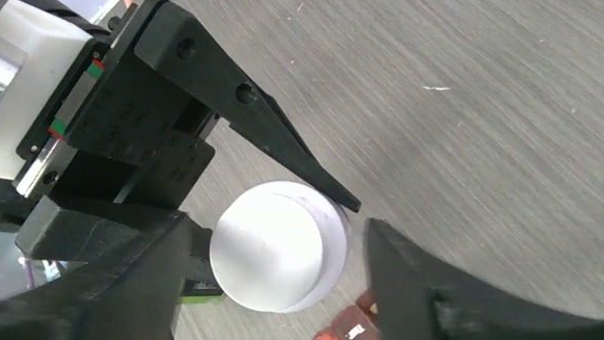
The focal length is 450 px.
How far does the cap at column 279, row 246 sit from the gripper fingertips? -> Approximately 0.3 inches.
